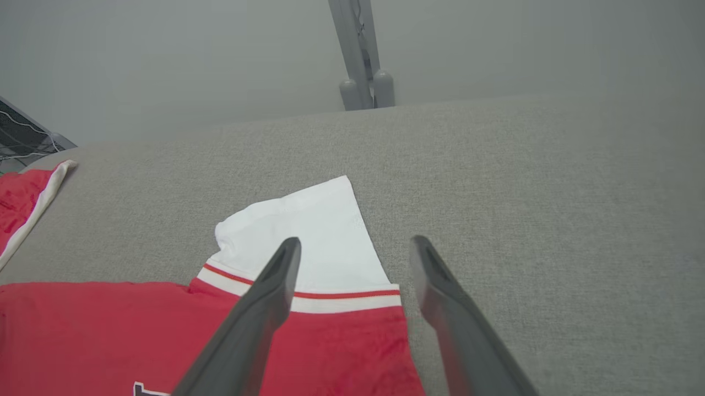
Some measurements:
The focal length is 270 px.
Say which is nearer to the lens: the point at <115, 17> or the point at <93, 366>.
the point at <93, 366>
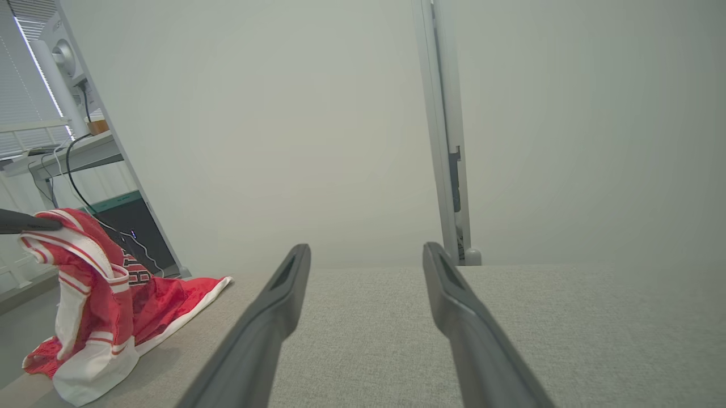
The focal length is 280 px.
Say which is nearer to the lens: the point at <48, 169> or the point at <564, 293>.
the point at <564, 293>
